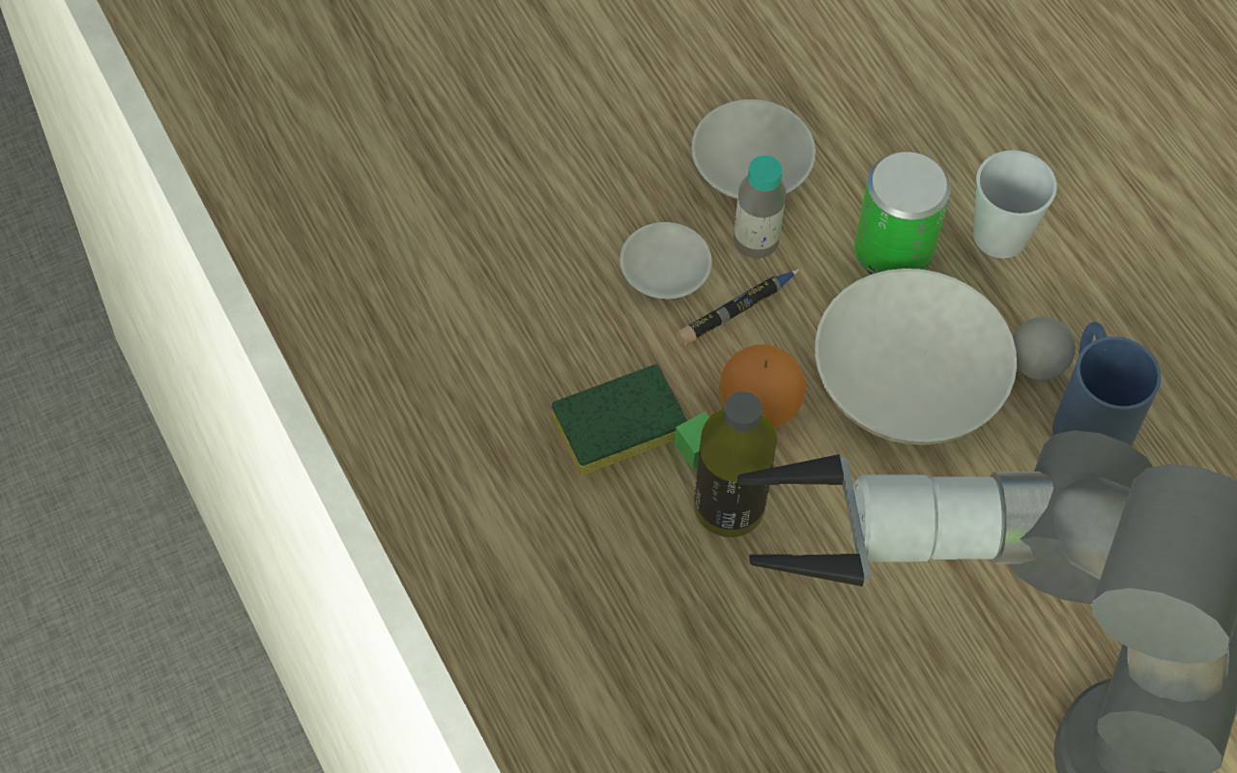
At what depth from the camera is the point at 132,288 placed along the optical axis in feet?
6.675

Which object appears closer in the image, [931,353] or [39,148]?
[931,353]

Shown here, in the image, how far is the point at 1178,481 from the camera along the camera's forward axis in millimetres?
1461

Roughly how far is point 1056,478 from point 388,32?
83.6 centimetres

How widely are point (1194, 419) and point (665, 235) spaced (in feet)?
1.660

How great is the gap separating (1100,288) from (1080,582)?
40.2 cm

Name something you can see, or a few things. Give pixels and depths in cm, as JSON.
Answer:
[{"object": "sponge", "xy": [618, 418], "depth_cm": 188.5}, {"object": "bowl", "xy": [750, 138], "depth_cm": 206.4}]

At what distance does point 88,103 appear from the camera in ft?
5.439

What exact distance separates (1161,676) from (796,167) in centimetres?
68.3

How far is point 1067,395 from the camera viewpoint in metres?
1.858

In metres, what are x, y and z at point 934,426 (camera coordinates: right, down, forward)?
(0.279, 0.035, 1.905)

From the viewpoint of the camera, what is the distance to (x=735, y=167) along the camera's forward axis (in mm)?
2047

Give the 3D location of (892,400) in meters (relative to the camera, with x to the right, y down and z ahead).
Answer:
(0.244, 0.012, 1.923)

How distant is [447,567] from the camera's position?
1.836 m

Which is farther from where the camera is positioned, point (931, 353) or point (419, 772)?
point (931, 353)

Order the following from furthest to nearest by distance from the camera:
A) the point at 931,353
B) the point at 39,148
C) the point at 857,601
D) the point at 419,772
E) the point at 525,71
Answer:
the point at 39,148
the point at 525,71
the point at 931,353
the point at 857,601
the point at 419,772

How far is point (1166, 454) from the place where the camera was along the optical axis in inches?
75.02

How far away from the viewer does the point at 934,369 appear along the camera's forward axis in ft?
6.364
